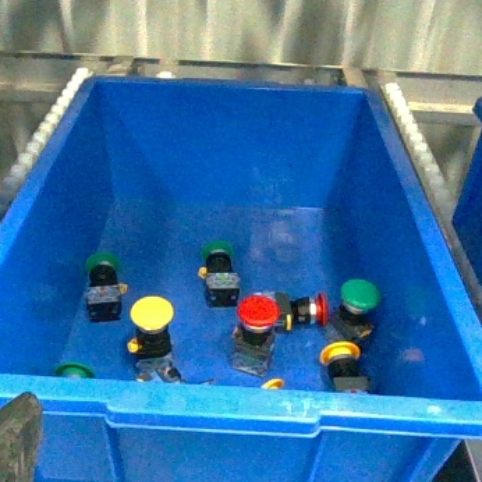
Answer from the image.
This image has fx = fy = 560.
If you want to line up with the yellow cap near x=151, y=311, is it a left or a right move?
Left.
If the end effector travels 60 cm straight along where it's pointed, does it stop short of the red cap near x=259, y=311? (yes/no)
No.
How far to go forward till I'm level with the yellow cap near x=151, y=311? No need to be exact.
15 in.
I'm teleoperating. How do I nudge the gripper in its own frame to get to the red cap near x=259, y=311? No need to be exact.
1 in to the right, 8 in down, 14 in forward.
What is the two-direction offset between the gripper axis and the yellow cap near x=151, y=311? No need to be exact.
3 in to the left, 8 in down.
